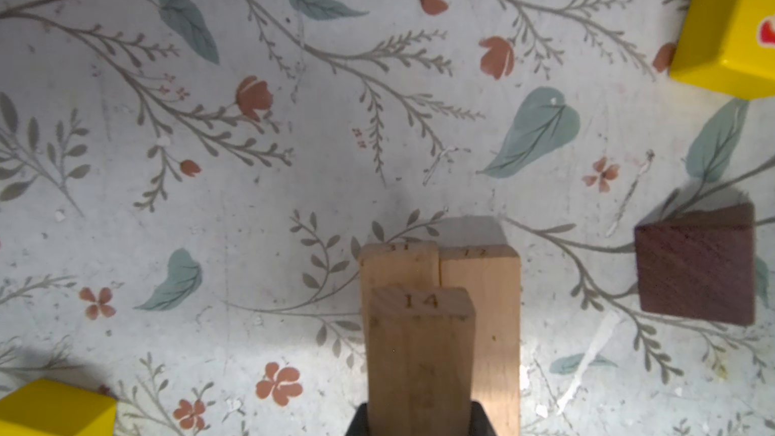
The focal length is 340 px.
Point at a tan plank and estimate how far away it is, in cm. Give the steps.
Location: (423, 322)
Edge pixels: (368, 408), (470, 409)
Apparent size = √((470 − 368)² + (409 − 408)²) = 102 px
Physical size ≈ 2.4 cm
Depth = focal length × physical size / apparent size = 340 × 2.4 / 102 = 8.0 cm
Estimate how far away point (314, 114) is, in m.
0.11
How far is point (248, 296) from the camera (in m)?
0.12
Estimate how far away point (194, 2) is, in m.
0.10
